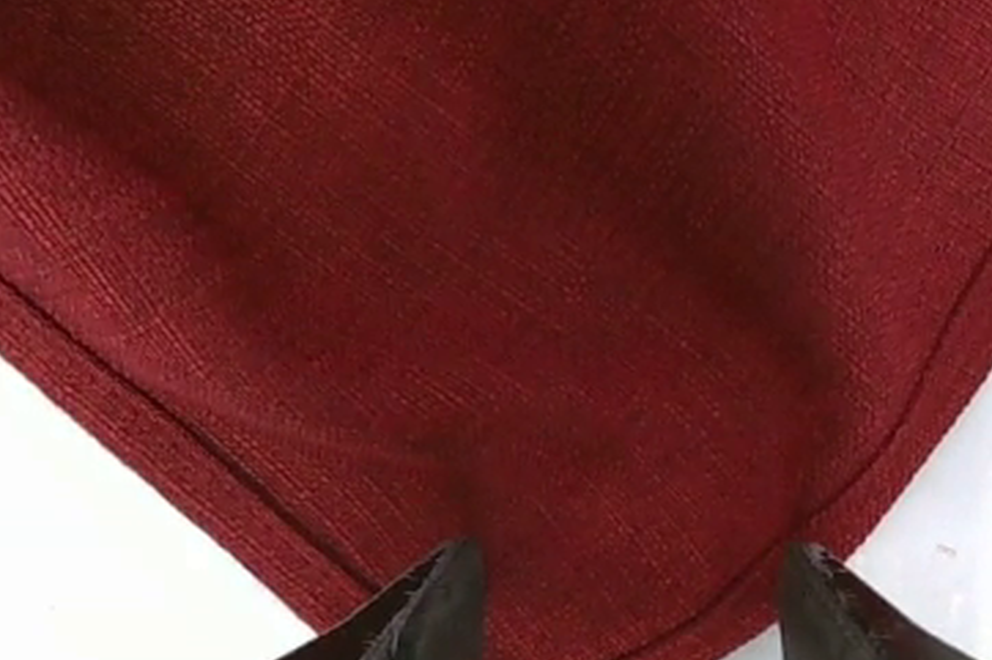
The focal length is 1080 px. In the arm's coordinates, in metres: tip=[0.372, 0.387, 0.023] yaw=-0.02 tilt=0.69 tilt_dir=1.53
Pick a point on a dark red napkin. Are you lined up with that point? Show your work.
Dark red napkin: pixel (560, 171)
Spot straight below the gripper: (631, 554)
Error right in the image ≈ -0.009 m
Error up in the image ≈ 0.053 m
Image right, in the arm's axes = (cos(yaw), sin(yaw)) = (cos(-0.02), sin(-0.02)) = (1.000, -0.020)
Image up, in the arm's axes = (-sin(yaw), cos(yaw)) = (0.020, 1.000)
Move = error right * image right + error up * image up = -0.009 * (1.000, -0.020) + 0.053 * (0.020, 1.000) = (-0.008, 0.053) m
New position = tip + move = (0.372, 0.387) + (-0.008, 0.053) = (0.364, 0.440) m
Distance to move = sqrt((-0.008)^2 + 0.053^2) = 0.054 m
Lined up (within 0.02 m)? 0.054 >= 0.02, so no
